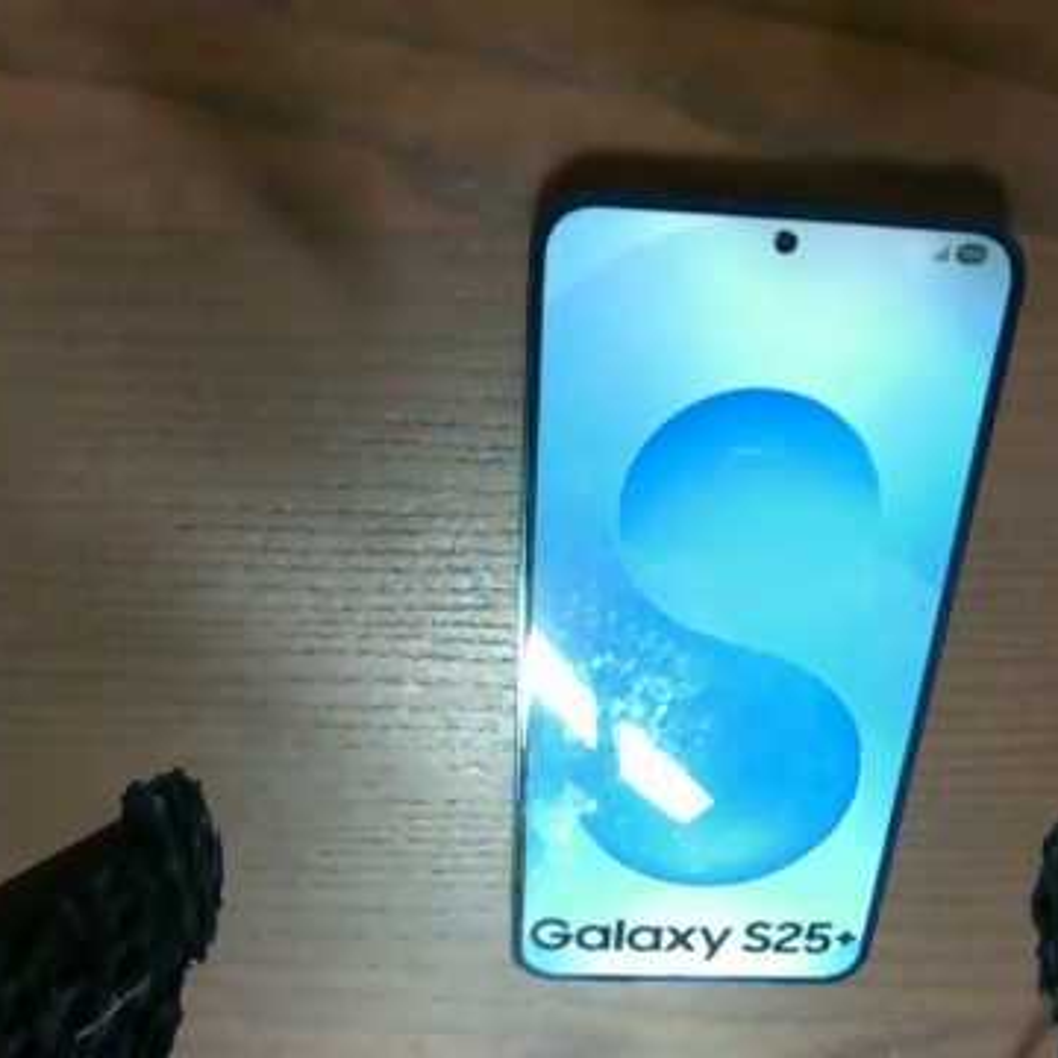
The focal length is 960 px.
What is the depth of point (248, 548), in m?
0.165
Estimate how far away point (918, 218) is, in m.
0.143
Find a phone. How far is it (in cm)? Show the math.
Position in the image: (753, 530)
Endpoints: (525, 582), (947, 607)
Apparent span = √((947 − 525)² + (607 − 582)²) = 423 px
Actual span ≈ 7.4 cm
Distance from the camera = focal length × actual span ÷ apparent span = 960 × 7.4 ÷ 423 = 16.8 cm
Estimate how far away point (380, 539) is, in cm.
16.6
